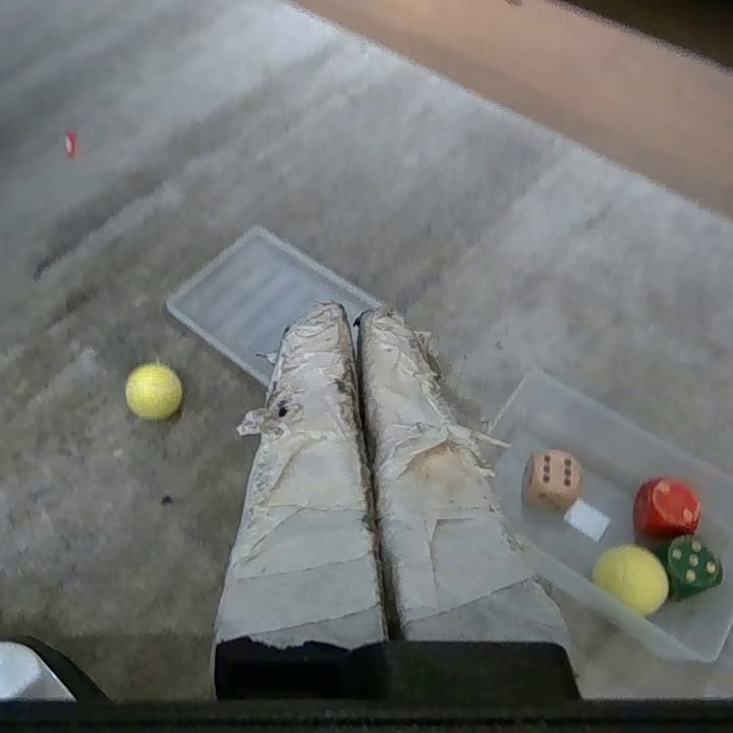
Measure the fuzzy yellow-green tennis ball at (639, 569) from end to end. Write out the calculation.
Actual span: about 5.5 cm
Edge pixels: (619, 598), (651, 552)
Span in the image = sqrt((651 - 619)^2 + (598 - 552)^2) = 56 px
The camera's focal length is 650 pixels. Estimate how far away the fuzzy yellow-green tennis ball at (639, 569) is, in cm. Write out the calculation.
Distance from the camera = focal length * actual span / span in the image = 650 * 5.5 / 56 = 63.8 cm
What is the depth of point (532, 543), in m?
0.67
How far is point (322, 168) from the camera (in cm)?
99.4
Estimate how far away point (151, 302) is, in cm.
88.7
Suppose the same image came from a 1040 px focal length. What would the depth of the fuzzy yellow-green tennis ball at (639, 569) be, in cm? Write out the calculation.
Distance from the camera = focal length * actual span / span in the image = 1040 * 5.5 / 56 = 102.1 cm
